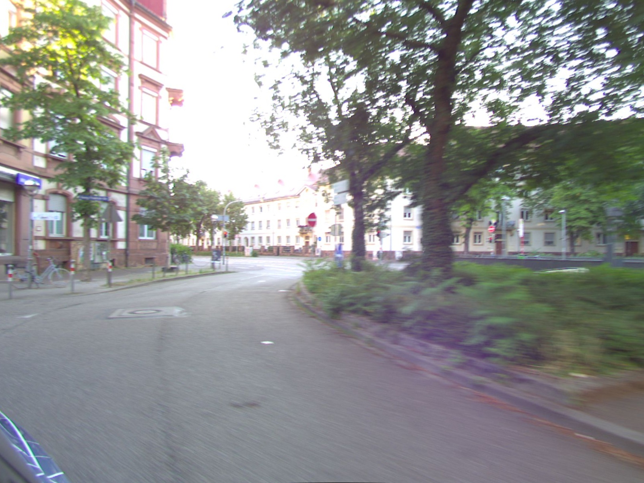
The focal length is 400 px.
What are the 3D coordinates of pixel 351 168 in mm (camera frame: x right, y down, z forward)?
(1110, -2672, 14961)

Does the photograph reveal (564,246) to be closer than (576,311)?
No

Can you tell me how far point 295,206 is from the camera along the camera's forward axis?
2786 inches

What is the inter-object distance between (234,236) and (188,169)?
43170 mm

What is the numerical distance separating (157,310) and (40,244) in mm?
13117

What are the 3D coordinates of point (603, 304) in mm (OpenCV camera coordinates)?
(4478, 966, 6170)

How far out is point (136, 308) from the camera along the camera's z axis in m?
9.98

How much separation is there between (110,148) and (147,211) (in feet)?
20.2

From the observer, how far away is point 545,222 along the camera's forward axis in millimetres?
50394

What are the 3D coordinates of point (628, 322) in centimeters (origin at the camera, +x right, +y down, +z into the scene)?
(397, 102, 501)

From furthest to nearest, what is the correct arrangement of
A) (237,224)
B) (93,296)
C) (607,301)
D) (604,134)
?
1. (237,224)
2. (93,296)
3. (604,134)
4. (607,301)

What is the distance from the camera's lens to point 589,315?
5.60 meters

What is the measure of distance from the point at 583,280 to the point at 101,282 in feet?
53.8

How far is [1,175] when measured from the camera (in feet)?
52.6

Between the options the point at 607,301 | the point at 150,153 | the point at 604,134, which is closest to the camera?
the point at 607,301

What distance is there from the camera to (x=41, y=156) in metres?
19.1

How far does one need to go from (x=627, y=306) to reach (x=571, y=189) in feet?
17.4

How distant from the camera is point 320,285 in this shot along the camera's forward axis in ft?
34.7

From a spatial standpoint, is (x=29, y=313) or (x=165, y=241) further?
(x=165, y=241)

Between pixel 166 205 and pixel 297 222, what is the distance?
4700cm

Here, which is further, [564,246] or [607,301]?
[564,246]

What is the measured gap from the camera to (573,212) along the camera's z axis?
3458cm

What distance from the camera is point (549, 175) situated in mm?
9580
